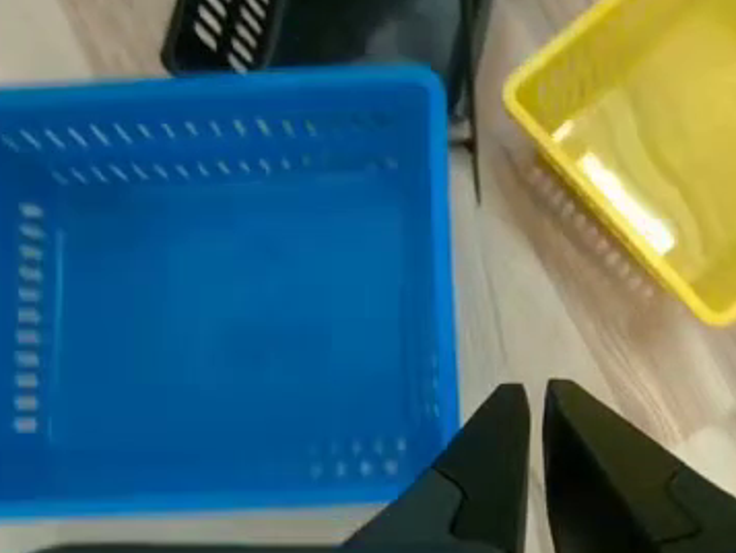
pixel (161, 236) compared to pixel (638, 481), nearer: pixel (638, 481)
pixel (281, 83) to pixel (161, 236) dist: 92 mm
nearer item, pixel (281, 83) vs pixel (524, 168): pixel (281, 83)
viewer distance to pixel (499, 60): 291 mm
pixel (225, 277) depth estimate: 249 mm
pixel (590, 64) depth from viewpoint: 256 mm
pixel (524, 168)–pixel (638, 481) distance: 229 mm
